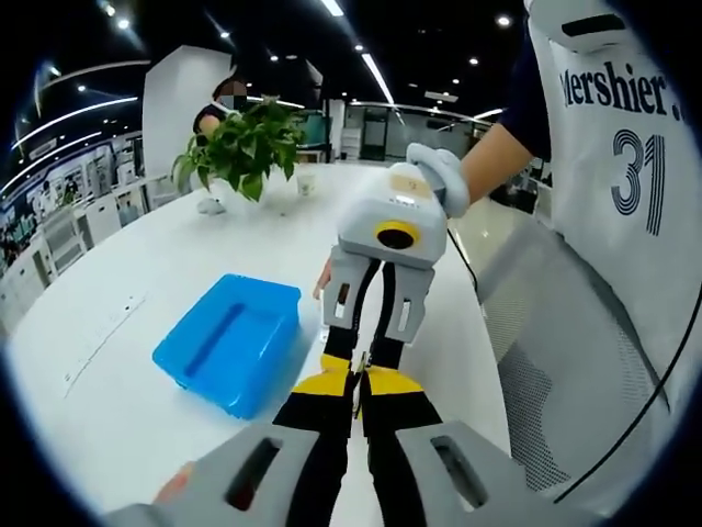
depth at pixel (281, 310) (cm) = 28.7
depth to pixel (291, 382) (cm) = 22.3
dist pixel (360, 100) to pixel (496, 372) (cm) = 668.2
